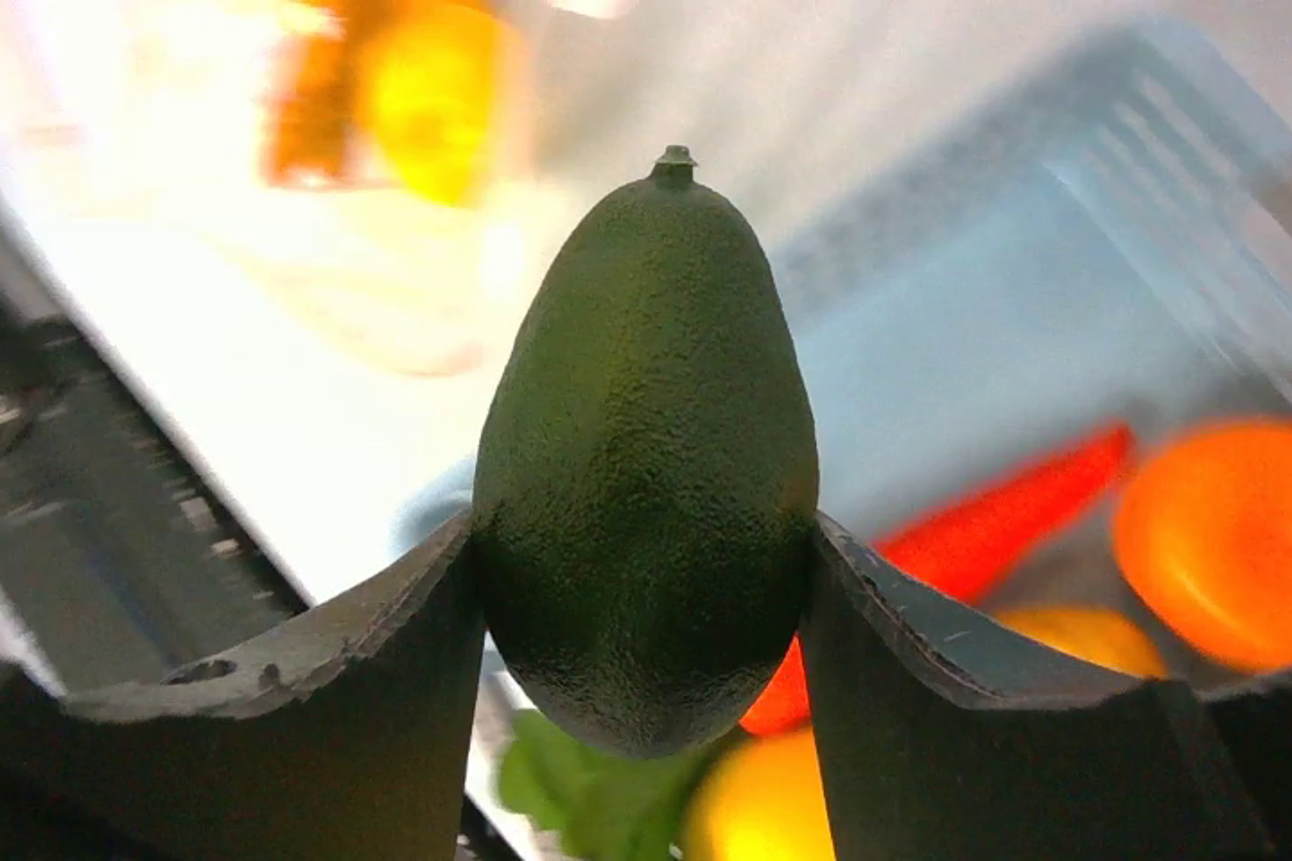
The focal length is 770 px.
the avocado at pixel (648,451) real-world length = 9.7 cm
